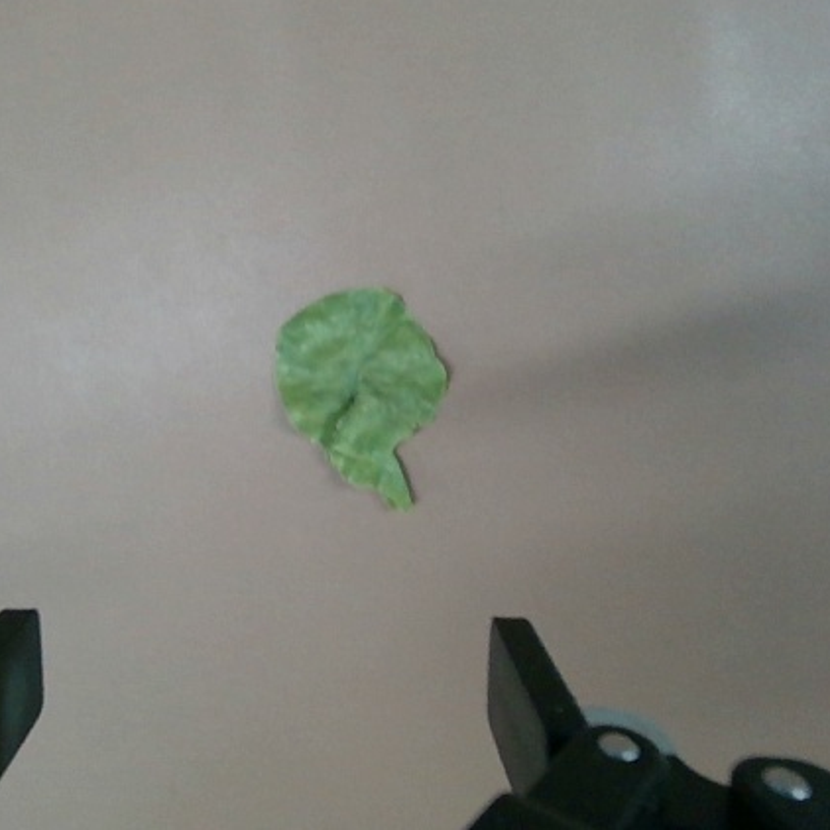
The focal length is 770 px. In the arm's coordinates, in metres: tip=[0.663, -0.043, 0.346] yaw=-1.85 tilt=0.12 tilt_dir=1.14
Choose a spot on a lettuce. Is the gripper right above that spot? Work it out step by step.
Lettuce: pixel (358, 388)
Spot straight below the gripper: (361, 425)
Gap right in the picture ≈ -0.002 m
Gap up in the picture ≈ 0.023 m
Picture right, in the arm's axes = (cos(yaw), sin(yaw)) = (cos(-1.85), sin(-1.85)) = (-0.276, -0.961)
Picture up, in the arm's axes = (-sin(yaw), cos(yaw)) = (0.961, -0.276)
Move = gap right × picture right + gap up × picture up = -0.002 × (-0.276, -0.961) + 0.023 × (0.961, -0.276) = (0.023, -0.004) m
New position = tip + move = (0.663, -0.043) + (0.023, -0.004) = (0.686, -0.047) m
Distance to move = √(0.023² + (-0.004)²) = 0.023 m
Lined up (within 0.02 m)? 0.023 ≥ 0.02, so no
